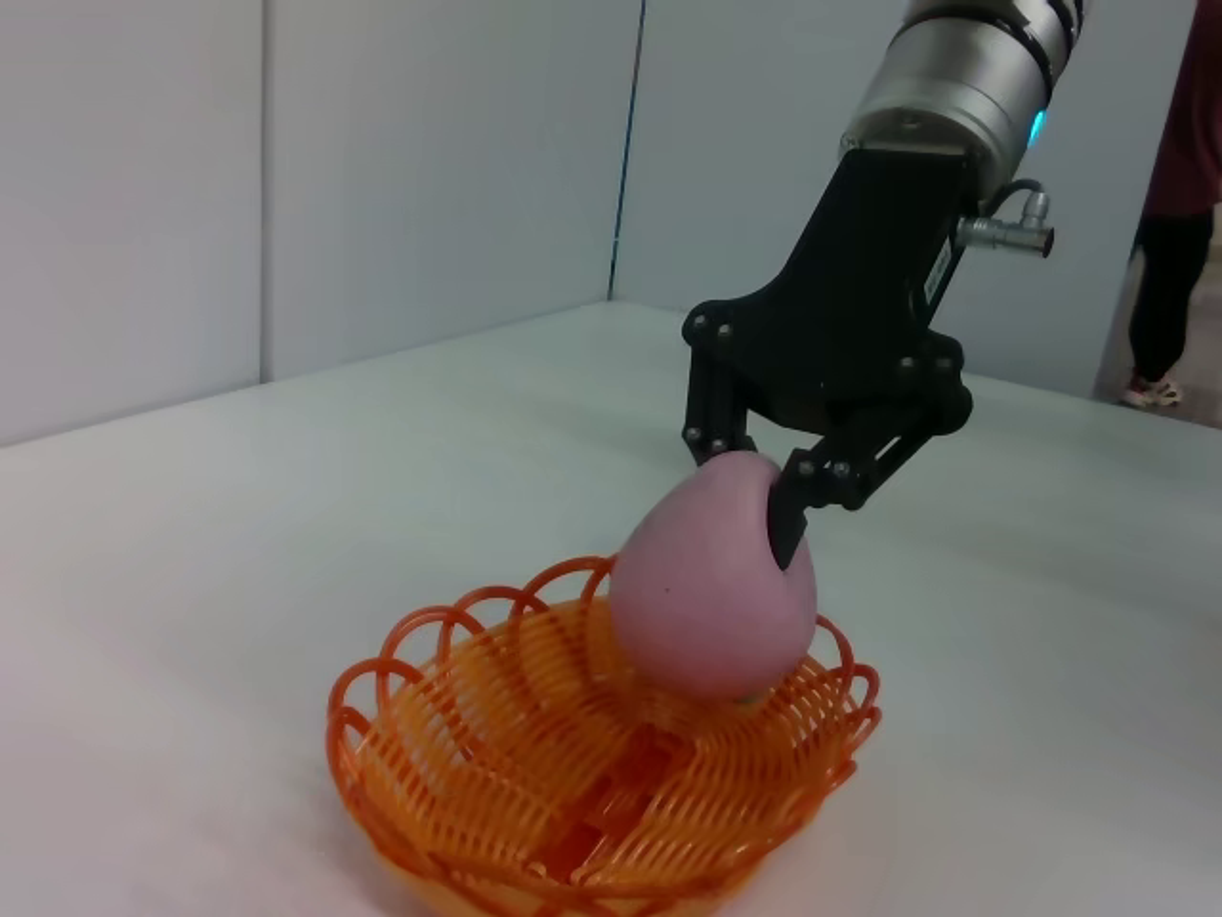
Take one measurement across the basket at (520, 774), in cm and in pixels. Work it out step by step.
Physical span ~ 13.4 cm
Edges: (327, 737), (865, 737)
Span in pixels = 865 - 327 = 538 px
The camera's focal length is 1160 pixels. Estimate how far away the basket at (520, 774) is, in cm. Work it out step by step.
Distance = focal length * physical span / span in pixels = 1160 * 13.4 / 538 = 28.9 cm
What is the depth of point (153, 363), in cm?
55.0
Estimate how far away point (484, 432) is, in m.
0.58
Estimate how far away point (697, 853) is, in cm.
29.0
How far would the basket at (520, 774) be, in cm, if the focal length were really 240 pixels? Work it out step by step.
Distance = focal length * physical span / span in pixels = 240 * 13.4 / 538 = 6.0 cm
